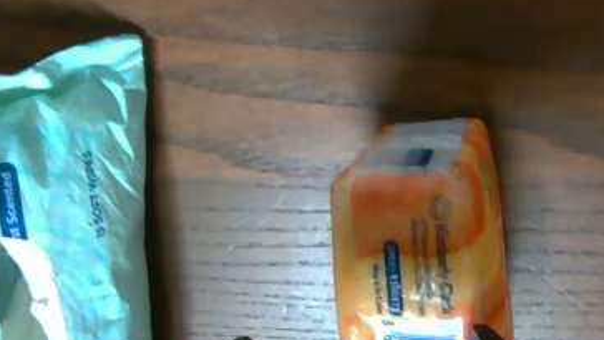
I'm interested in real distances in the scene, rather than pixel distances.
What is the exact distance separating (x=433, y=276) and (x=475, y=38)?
6.4 centimetres

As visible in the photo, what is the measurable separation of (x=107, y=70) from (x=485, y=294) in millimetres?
108

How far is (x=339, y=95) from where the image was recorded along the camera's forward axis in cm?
13.9

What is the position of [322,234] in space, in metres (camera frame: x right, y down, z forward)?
(0.006, 0.018, 0.151)

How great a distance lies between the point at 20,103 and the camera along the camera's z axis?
13.5 cm

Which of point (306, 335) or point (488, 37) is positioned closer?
point (488, 37)

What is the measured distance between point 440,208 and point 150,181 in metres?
0.098

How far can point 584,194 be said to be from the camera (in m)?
0.128

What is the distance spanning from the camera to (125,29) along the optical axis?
0.150 metres

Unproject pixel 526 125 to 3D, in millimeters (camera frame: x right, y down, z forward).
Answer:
(55, -11, 128)

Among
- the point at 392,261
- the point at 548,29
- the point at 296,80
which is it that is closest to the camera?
the point at 392,261

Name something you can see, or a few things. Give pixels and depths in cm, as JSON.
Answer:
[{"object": "mint packet", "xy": [7, 218], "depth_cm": 12.9}]

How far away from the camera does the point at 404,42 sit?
13.1 cm

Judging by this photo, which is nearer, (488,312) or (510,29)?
(488,312)

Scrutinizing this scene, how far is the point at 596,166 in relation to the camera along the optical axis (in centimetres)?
12.6

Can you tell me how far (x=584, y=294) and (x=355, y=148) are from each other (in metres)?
0.071

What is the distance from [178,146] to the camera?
0.155m

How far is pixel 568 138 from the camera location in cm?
12.6
